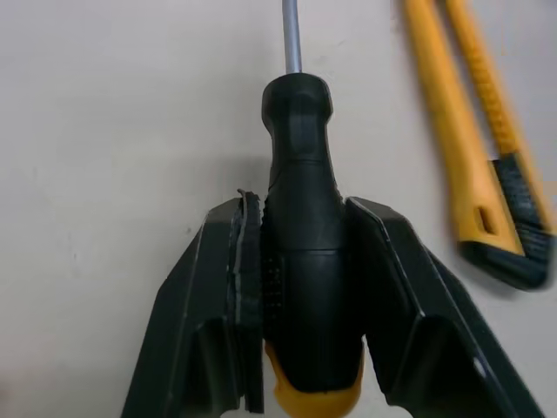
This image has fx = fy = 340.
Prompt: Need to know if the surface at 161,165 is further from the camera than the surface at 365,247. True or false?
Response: True.

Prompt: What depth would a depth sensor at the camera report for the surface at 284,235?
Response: 3.1 inches.

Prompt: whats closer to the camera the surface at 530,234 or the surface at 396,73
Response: The surface at 530,234.

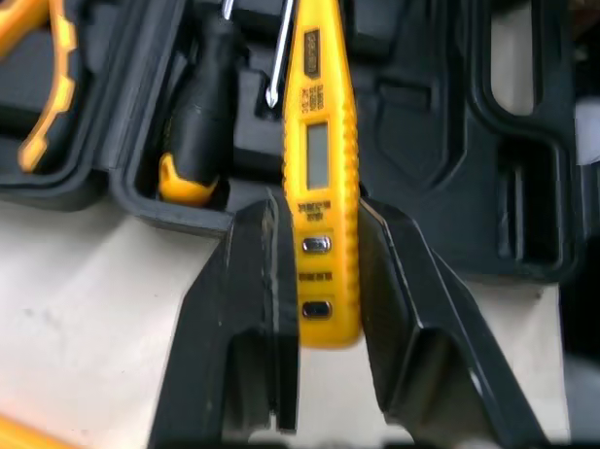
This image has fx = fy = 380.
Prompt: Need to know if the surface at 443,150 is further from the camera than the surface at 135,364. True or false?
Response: True.

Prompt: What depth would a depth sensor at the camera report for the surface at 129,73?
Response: 6.2 inches.

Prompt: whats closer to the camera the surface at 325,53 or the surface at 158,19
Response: The surface at 325,53.

